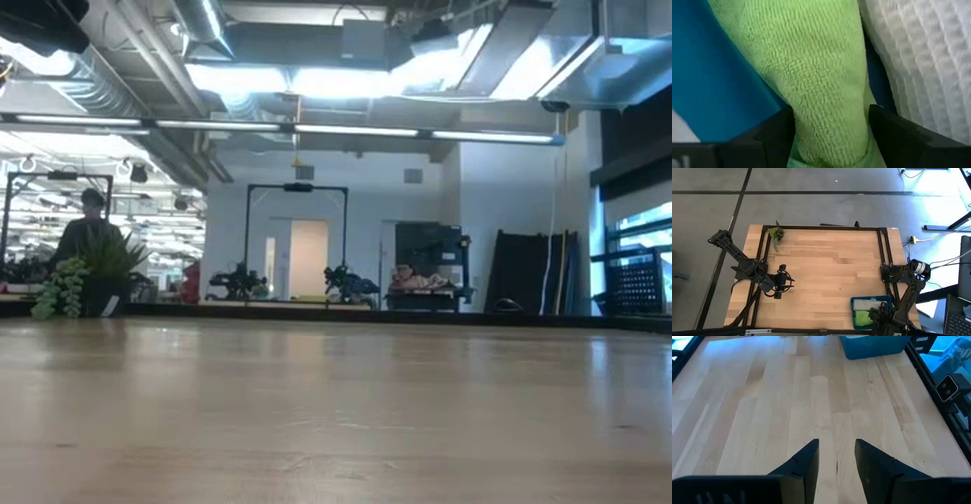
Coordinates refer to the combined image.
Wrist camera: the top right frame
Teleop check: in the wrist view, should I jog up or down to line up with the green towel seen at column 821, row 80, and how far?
up: 0.028 m

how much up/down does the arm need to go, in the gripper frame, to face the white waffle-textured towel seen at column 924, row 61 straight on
up: 0.037 m

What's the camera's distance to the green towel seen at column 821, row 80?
0.084 m

